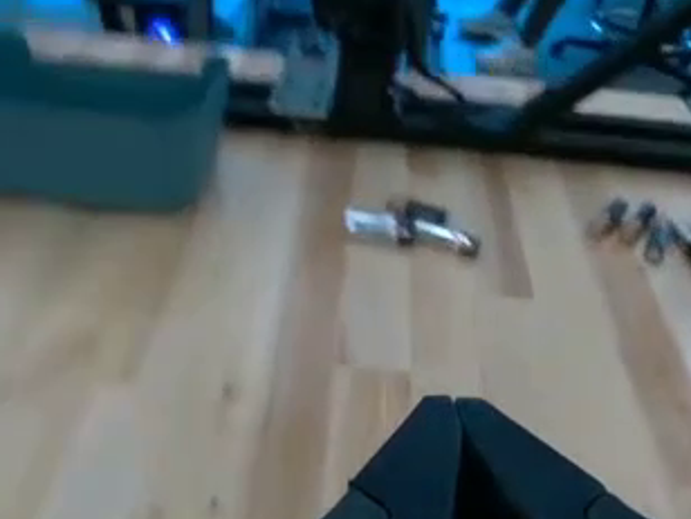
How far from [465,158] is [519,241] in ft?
0.424

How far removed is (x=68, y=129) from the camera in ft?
1.624

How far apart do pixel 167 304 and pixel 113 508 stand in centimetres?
14.7

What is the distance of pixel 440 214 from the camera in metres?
0.544

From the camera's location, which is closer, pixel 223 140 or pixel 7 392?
pixel 7 392

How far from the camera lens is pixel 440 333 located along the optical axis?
1.452ft

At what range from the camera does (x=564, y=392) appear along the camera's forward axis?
0.407m

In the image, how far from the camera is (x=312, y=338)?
0.434 m

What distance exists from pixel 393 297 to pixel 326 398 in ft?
0.330

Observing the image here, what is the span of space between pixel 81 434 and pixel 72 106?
1.169 feet

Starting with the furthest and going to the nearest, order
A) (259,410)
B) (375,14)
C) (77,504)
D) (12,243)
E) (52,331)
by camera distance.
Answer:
(375,14)
(12,243)
(52,331)
(259,410)
(77,504)

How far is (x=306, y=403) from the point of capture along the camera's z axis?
0.391m

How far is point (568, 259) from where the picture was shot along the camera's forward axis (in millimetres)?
520

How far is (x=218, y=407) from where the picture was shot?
0.385m

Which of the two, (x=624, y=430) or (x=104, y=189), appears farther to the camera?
(x=104, y=189)

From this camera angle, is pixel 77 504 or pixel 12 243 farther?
pixel 12 243

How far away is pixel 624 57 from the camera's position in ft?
2.037

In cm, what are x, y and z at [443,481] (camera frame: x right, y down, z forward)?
(1.0, 2.3, 7.4)

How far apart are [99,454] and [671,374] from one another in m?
0.326

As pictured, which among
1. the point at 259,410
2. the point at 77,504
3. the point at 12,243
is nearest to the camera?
the point at 77,504

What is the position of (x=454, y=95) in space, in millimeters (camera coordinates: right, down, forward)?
(102, -152, 687)

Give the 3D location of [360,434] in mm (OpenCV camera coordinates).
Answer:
(8, 91, 375)

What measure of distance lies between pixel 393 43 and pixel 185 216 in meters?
0.230
